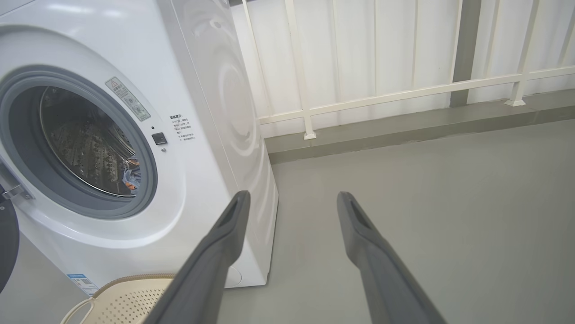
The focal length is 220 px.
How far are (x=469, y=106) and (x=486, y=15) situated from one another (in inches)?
19.00

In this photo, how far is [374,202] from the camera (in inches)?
33.66

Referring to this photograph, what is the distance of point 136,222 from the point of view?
541mm

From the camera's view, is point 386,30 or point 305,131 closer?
point 386,30

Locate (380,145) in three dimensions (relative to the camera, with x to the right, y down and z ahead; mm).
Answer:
(536, -193, 1246)

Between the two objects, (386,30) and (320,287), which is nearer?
(320,287)

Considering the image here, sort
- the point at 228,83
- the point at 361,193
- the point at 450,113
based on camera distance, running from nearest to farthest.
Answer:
the point at 228,83 → the point at 361,193 → the point at 450,113

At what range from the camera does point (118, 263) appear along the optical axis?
595mm

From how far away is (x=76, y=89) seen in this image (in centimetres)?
37.7

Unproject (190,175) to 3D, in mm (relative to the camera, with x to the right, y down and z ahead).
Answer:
(-189, -8, 440)

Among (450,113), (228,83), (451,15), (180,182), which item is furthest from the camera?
(450,113)

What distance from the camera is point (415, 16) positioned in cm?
108.7

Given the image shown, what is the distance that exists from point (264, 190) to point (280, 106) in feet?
2.62

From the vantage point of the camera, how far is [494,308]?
0.47 m

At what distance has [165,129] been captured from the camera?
0.41 meters

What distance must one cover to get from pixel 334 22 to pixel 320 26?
0.07 metres

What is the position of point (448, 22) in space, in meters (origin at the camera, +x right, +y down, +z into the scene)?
(0.844, -0.807, 1.090)

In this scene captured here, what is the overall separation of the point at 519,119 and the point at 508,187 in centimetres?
66.7

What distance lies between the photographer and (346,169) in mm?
1111

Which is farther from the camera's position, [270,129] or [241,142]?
[270,129]

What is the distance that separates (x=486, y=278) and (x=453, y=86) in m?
1.13

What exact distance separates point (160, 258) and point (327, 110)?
1131 mm

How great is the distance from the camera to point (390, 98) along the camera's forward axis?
49.59 inches
